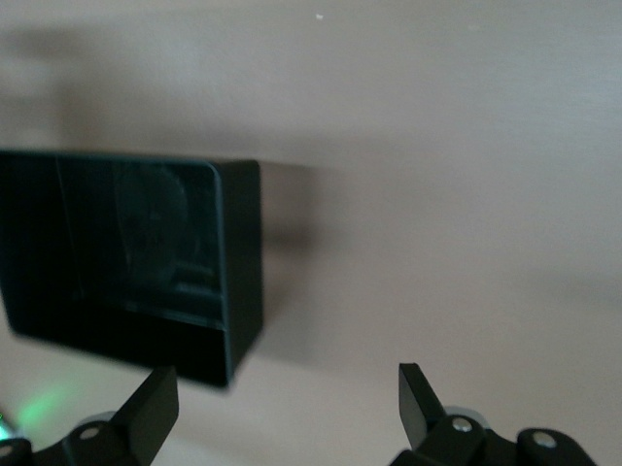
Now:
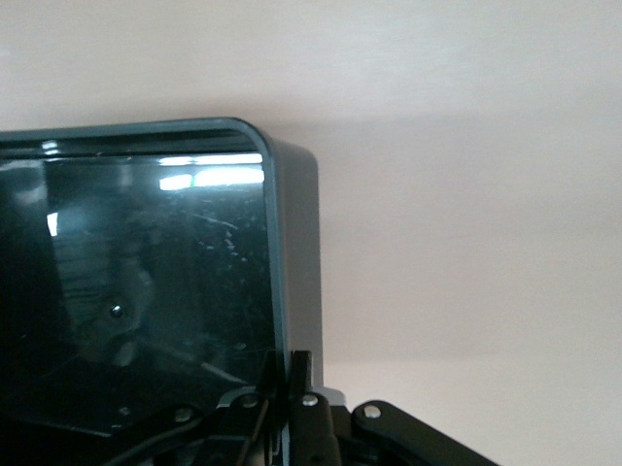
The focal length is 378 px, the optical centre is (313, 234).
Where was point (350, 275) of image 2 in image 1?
out of view
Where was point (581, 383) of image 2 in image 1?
out of view
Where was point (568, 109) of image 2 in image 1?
out of view
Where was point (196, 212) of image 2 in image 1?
out of view
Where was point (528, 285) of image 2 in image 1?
out of view
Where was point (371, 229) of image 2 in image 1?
out of view
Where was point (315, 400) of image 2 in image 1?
on the gripper
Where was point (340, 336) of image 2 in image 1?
out of view
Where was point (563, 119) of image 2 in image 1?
out of view
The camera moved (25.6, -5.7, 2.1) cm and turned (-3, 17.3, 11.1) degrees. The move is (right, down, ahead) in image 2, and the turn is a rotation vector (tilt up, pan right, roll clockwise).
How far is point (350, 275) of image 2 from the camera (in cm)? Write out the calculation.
In image 1: out of view, so can't triangulate
Depth by eye ≈ 38.9 cm
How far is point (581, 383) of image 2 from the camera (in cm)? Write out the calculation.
In image 1: out of view, so can't triangulate
Depth by eye ≈ 45.0 cm
